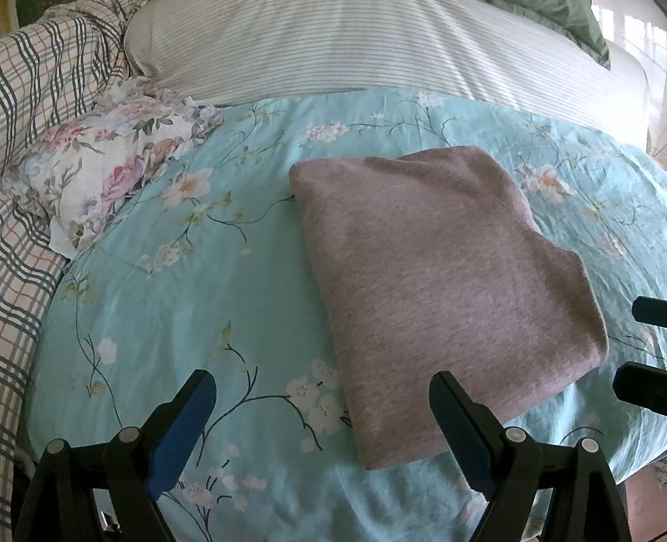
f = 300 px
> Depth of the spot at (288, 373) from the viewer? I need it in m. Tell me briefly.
0.211 m from the camera.
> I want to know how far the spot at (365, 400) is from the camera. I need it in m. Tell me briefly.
Somewhere near 0.171 m.
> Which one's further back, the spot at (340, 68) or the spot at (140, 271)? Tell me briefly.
The spot at (340, 68) is further away.
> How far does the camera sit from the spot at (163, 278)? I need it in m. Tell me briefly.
0.289 m from the camera.
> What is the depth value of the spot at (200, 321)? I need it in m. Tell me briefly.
0.248 m, roughly.
